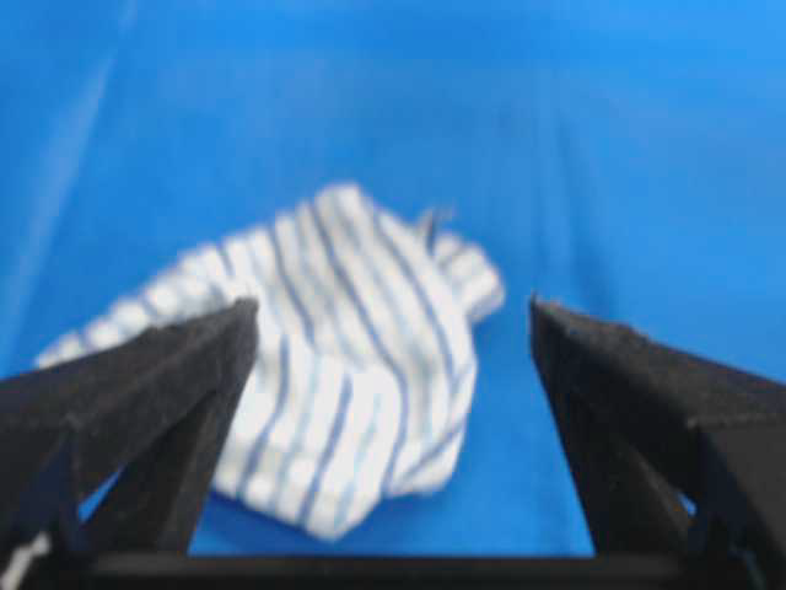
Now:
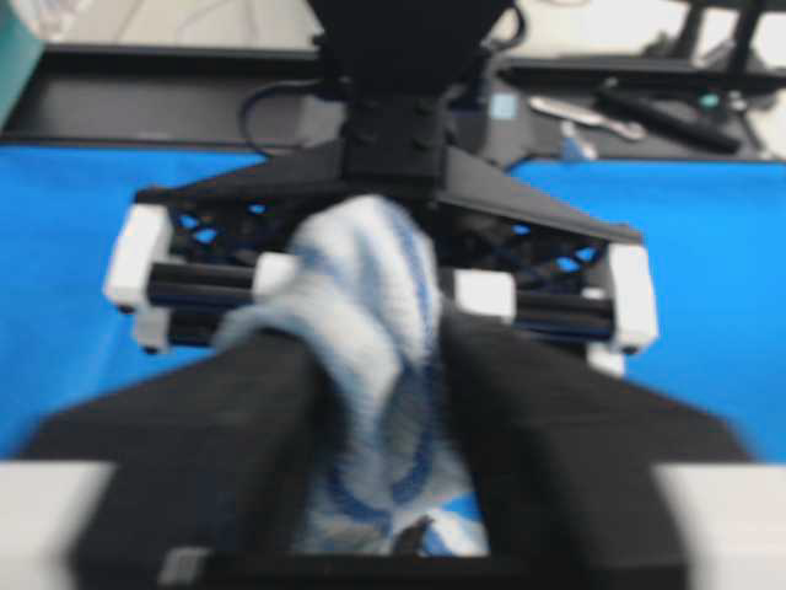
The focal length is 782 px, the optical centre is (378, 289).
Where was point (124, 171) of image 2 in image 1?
out of view
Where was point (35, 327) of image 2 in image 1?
[21, 71]
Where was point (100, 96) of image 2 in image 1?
out of view
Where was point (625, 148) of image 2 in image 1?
out of view
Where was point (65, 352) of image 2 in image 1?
[56, 98]
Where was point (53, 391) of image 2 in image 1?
[44, 139]
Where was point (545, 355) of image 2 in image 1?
on the gripper
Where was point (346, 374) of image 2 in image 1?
moved
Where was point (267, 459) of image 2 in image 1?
on the gripper
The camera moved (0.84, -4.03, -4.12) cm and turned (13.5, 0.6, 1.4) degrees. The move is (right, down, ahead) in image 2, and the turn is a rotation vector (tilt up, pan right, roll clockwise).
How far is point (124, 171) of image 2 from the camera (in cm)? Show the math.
Match in image 1: out of view, so can't triangulate
Depth ≈ 67.6 cm
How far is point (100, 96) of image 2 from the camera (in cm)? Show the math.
Match in image 1: out of view, so can't triangulate
Depth ≈ 79.0 cm
